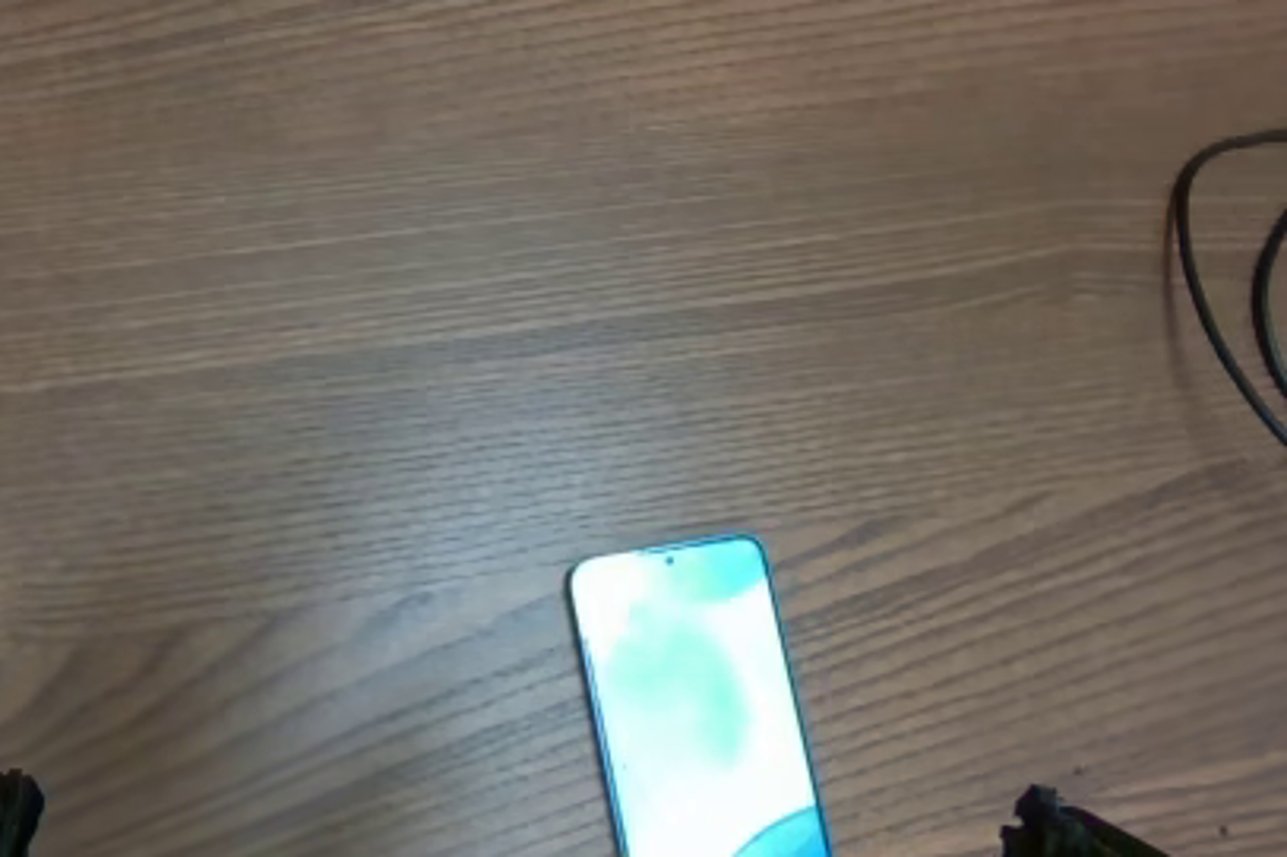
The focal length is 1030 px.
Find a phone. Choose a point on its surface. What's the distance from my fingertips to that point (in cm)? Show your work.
Where the fingertips would meet: pixel (519, 849), depth ≈ 9.5 cm
Phone: pixel (722, 833), depth ≈ 35.9 cm
Forward = object depth - fingertip depth = 35.9 - 9.5 = 26.4 cm
Right of the fingertips ≈ 6.8 cm
Down from the fingertips ≈ 8.8 cm
Straight-line distance = √(forward² + right² + down²) = √(26.4² + 6.8² + 8.8²) = 28.6 cm
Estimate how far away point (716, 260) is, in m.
0.412
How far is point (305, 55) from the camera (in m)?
0.397
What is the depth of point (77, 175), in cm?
37.1
